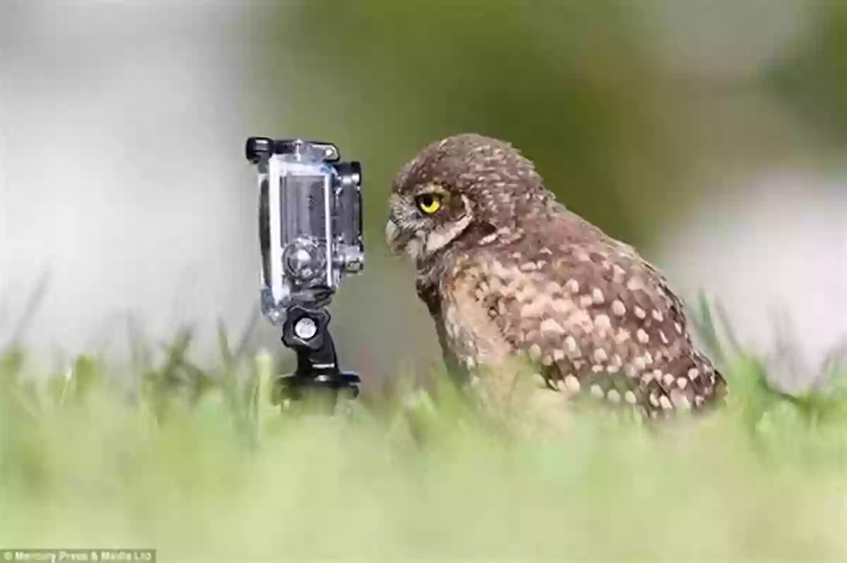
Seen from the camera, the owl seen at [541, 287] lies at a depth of 585 mm.
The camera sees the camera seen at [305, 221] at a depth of 592 mm.
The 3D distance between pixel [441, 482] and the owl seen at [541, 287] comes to 91 mm.
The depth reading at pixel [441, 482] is 555 mm.
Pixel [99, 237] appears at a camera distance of 613 mm.
